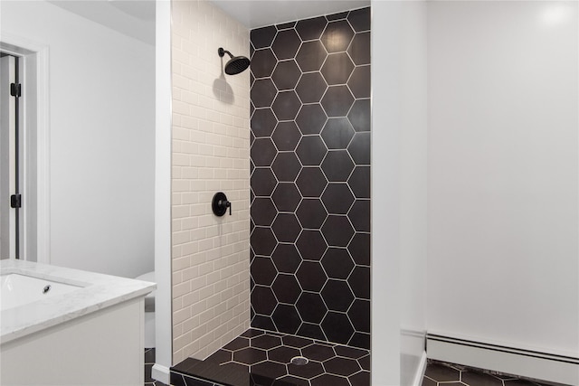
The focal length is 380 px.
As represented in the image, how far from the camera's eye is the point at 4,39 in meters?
2.24

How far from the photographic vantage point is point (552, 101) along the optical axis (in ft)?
7.11

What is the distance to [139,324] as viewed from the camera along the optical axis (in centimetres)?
136

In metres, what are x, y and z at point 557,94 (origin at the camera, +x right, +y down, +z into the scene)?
(1.51, -0.55, 2.16)

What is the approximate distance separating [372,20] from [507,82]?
44.7 inches

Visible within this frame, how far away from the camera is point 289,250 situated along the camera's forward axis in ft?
9.22

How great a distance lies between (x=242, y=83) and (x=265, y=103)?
0.22m

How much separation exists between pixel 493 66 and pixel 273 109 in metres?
1.45

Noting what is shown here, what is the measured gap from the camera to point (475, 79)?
2.33 meters

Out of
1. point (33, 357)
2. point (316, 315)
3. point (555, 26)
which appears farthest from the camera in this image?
point (316, 315)

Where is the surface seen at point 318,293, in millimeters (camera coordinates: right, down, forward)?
(209, 713, 2725)

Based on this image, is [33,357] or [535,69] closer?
[33,357]

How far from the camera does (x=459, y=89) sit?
2.37 m

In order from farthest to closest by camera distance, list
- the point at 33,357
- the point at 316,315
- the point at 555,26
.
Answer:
the point at 316,315 > the point at 555,26 > the point at 33,357

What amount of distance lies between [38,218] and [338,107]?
2112 millimetres

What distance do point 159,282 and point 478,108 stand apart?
216 cm

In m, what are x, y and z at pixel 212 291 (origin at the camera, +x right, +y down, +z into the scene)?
(-0.51, 0.65, 2.53)

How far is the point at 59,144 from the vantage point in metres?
2.60

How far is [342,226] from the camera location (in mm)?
2646

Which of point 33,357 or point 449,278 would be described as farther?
point 449,278

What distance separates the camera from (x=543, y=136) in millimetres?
2188

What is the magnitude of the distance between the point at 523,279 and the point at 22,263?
259cm

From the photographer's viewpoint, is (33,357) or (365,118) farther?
(365,118)
